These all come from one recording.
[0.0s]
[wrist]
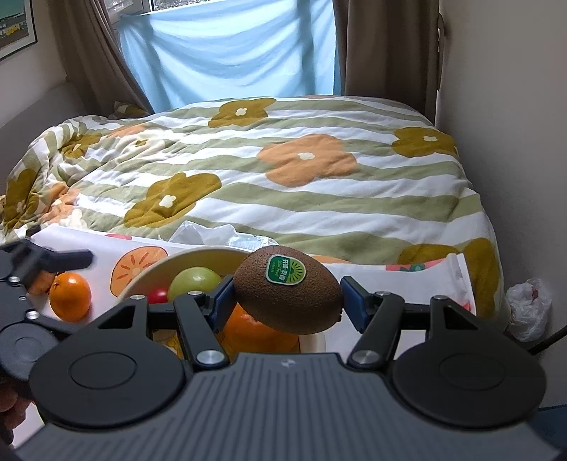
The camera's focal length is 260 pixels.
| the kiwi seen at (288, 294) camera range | 12 centimetres |
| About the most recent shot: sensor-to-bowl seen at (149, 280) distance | 23 centimetres |
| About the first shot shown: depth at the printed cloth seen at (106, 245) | 32 centimetres |
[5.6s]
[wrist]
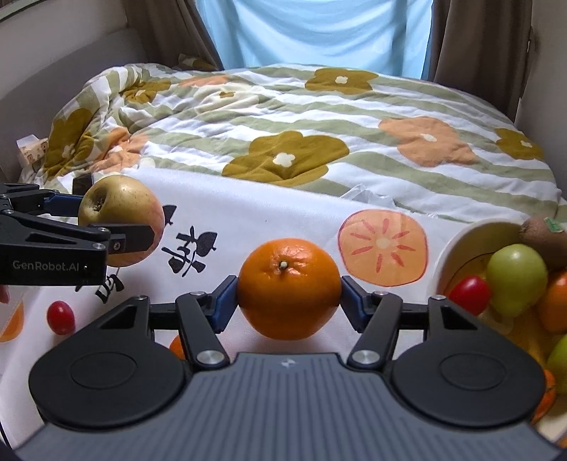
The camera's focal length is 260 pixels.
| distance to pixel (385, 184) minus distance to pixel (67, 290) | 32 centimetres |
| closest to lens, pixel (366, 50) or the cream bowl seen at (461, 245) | the cream bowl seen at (461, 245) |
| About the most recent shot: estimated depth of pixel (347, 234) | 22 centimetres |
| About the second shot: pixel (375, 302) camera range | 10 centimetres |
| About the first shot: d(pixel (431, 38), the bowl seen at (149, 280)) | 131 centimetres |
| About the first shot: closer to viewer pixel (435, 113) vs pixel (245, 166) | pixel (245, 166) |
